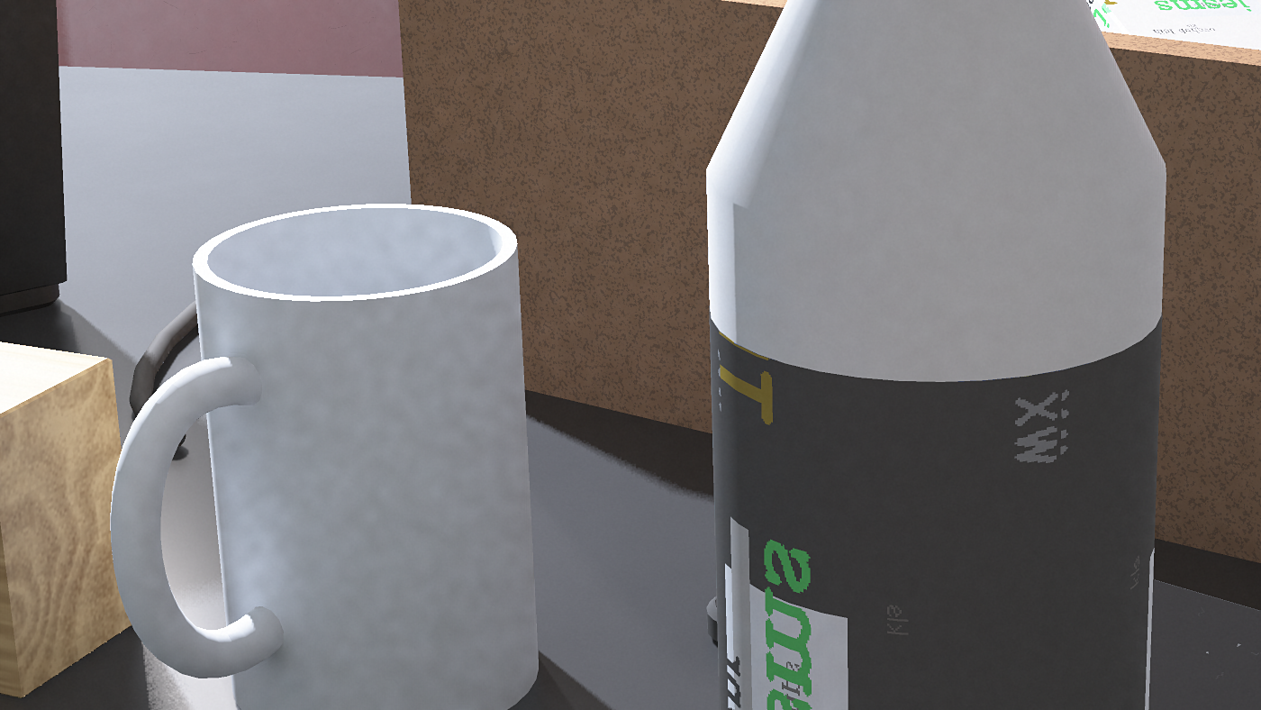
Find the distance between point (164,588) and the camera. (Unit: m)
0.529
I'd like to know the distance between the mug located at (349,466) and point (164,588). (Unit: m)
0.044
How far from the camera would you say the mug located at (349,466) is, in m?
0.540
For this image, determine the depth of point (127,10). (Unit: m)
3.934
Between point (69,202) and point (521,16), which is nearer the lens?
point (521,16)
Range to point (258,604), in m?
0.560
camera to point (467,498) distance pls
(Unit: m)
0.551
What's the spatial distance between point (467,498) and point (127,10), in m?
3.498
